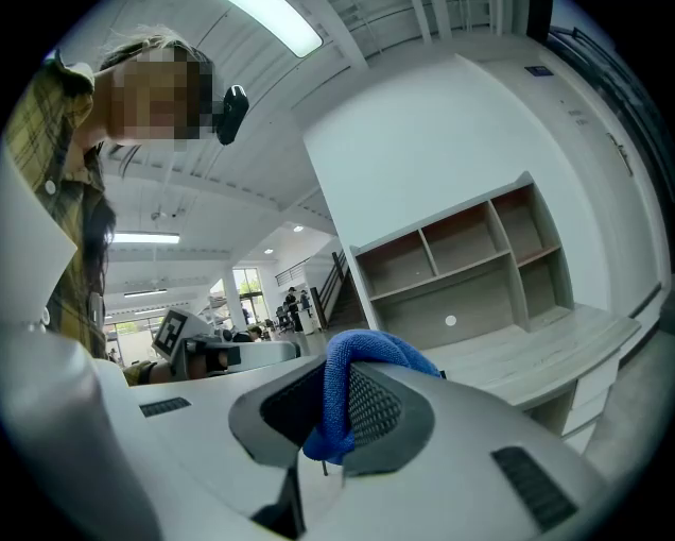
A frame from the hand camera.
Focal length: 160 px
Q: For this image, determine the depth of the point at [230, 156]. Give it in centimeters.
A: Roughly 132.4 centimeters from the viewpoint.
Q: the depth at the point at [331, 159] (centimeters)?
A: Approximately 90.4 centimeters.
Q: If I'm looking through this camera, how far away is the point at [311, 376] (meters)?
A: Depth: 0.087 meters.
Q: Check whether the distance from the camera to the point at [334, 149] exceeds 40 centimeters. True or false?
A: true
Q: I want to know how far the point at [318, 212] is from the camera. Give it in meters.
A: Somewhere near 3.089 meters.
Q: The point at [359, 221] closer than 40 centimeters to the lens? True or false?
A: false
